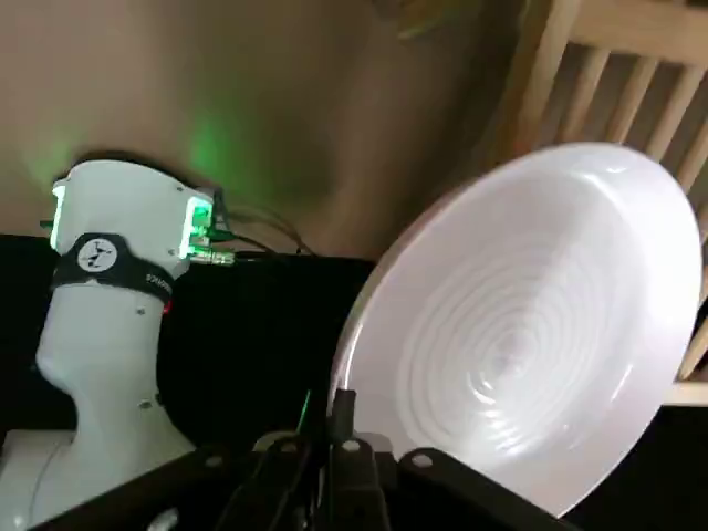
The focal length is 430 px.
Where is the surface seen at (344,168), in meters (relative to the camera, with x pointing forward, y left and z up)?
(0.496, 0.013, 0.119)

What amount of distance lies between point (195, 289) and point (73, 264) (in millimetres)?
189

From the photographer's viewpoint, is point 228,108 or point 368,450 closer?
point 368,450

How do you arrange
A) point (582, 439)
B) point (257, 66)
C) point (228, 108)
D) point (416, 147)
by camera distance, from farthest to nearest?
point (416, 147)
point (228, 108)
point (257, 66)
point (582, 439)

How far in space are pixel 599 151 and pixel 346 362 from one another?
0.358ft

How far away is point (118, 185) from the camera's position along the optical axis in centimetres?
47.2

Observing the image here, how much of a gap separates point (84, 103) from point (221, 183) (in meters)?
0.162

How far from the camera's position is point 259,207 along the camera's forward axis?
1.904 ft

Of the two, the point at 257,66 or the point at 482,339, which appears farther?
the point at 257,66

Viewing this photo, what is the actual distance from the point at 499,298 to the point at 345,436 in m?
0.092

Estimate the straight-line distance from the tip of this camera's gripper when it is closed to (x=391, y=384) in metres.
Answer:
0.024

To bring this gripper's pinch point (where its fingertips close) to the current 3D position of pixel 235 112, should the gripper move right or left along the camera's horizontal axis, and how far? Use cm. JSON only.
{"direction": "left", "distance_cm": 10.8}

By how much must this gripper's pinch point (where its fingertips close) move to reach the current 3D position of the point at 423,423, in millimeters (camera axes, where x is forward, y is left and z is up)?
(21, -36, -12)

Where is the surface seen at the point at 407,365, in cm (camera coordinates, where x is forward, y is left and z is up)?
(16.4, -2.0, -3.6)

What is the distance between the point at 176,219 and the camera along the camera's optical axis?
0.508 metres

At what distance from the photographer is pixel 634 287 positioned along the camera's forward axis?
19.0cm

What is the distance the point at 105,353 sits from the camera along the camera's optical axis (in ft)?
1.380

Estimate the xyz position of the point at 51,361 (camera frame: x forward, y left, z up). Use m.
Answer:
(0.408, 0.292, -0.086)

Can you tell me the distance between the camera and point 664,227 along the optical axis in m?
0.170

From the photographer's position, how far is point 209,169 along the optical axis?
501 millimetres

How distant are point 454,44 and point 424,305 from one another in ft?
0.874

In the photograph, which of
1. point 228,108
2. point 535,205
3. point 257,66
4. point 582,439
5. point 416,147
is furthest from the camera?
point 416,147

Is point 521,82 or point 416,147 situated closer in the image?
point 521,82

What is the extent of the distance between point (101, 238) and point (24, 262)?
0.976 feet

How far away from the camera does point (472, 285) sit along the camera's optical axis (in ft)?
0.544

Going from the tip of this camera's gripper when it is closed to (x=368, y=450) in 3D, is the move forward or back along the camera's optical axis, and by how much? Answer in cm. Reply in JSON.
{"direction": "back", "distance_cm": 5.0}

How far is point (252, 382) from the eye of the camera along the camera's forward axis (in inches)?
23.67
